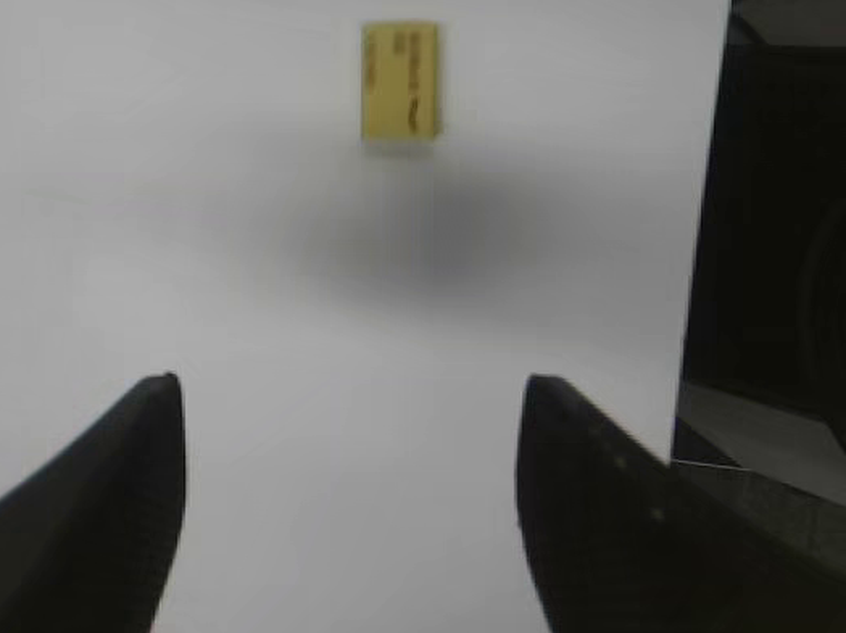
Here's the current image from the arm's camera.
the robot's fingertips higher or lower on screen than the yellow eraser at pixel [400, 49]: Lower
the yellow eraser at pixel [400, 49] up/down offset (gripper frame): Up: 4 centimeters
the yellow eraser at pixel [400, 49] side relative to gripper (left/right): Right
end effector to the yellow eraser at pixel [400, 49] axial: 12 centimeters
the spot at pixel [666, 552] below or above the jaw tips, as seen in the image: Below
